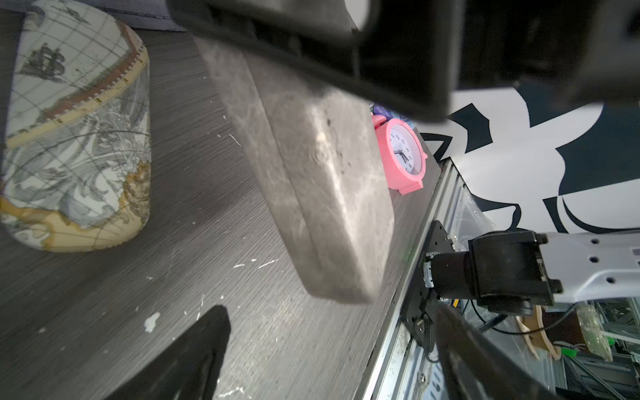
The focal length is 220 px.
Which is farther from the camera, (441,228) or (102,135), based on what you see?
(441,228)

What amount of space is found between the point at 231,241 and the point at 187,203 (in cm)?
4.7

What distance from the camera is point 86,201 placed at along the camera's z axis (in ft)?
0.402

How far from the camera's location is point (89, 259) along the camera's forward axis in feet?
0.467

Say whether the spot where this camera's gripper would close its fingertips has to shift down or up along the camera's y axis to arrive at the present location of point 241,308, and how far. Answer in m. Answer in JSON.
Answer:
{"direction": "down", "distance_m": 0.041}

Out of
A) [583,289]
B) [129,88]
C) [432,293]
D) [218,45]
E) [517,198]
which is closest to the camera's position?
[218,45]

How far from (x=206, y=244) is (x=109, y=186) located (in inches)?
2.99

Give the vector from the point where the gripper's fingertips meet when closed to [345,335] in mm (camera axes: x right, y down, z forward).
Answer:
(21, 97, 152)

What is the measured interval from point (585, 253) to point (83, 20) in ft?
1.472

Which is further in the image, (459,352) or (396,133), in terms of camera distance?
(396,133)

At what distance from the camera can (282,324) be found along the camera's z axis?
8.15 inches

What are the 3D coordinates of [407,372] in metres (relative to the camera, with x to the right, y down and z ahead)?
(0.104, 0.216, 0.286)

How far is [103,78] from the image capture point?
14.0 cm

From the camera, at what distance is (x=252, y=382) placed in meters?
0.180

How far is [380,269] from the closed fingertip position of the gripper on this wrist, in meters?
0.031

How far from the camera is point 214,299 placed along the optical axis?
0.179 m

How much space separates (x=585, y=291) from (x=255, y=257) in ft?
1.035

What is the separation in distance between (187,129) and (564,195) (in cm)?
69.9

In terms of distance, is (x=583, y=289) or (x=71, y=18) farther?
(x=583, y=289)

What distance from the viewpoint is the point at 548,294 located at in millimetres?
224

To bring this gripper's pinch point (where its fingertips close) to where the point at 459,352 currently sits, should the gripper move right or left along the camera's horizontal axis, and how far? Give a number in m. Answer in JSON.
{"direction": "right", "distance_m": 0.046}

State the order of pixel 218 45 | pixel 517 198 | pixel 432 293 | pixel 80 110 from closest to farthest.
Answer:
1. pixel 218 45
2. pixel 80 110
3. pixel 432 293
4. pixel 517 198

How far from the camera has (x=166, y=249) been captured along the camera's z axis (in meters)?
0.168

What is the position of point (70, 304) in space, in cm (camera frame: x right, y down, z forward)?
(-15.2, 6.2, 13.2)

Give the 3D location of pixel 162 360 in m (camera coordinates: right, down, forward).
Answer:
(-0.048, 0.046, 0.065)

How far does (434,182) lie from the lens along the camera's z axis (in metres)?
0.500

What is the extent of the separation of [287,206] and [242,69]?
0.146ft
